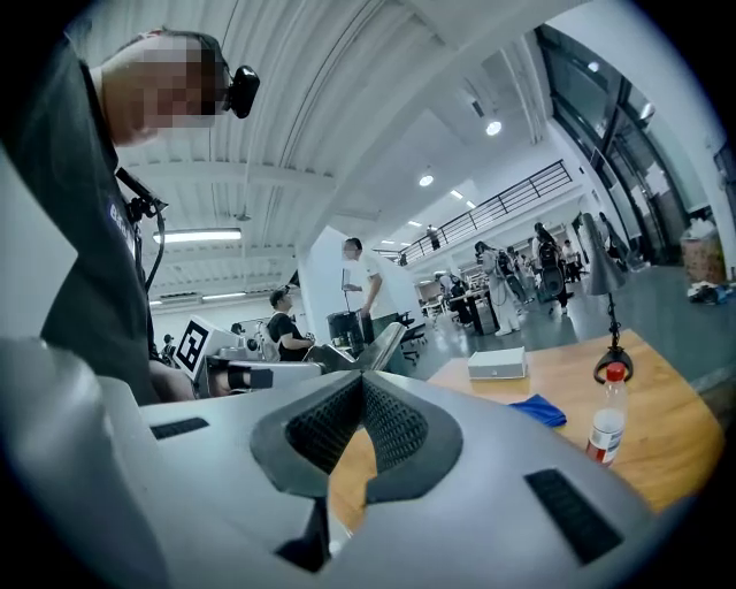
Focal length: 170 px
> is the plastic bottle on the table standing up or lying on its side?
the bottle is standing upright.
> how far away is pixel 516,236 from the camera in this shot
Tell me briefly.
410 cm from the camera.
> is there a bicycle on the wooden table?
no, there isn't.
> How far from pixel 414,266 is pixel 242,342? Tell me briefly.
Just about 541 cm.
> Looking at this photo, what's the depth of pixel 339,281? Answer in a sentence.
It's roughly 349 cm from the lens.
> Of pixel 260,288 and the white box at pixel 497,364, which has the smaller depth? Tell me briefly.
Going with the white box at pixel 497,364.
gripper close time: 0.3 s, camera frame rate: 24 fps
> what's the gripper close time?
0.3 s
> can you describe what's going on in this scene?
it's a big indoor workspace with a white ceiling and a railed upper level, seen through a fisheye view with a gripper in front. a wooden table on the right holds a few items, including a lamp and a bottle. someone stands close by on the left, and several other people are standing or sitting further back.
